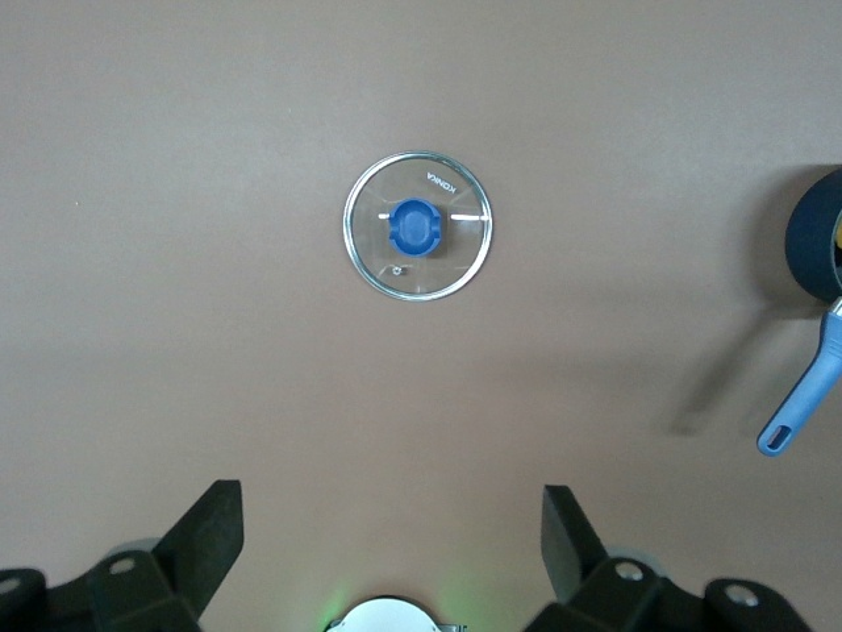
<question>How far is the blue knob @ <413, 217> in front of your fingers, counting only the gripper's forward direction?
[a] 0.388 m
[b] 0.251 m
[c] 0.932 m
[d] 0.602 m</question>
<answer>[a] 0.388 m</answer>
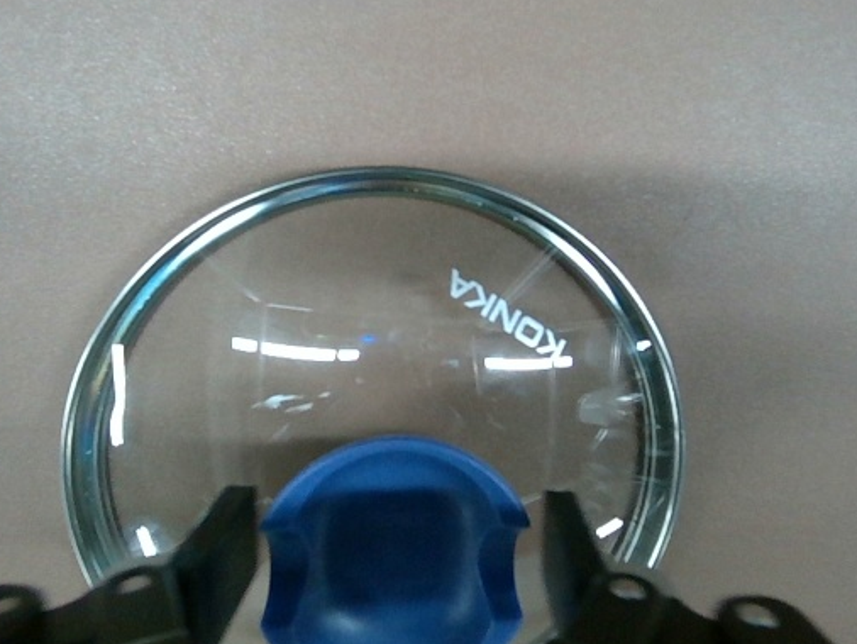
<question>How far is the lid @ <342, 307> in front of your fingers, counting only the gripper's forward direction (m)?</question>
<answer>0.021 m</answer>
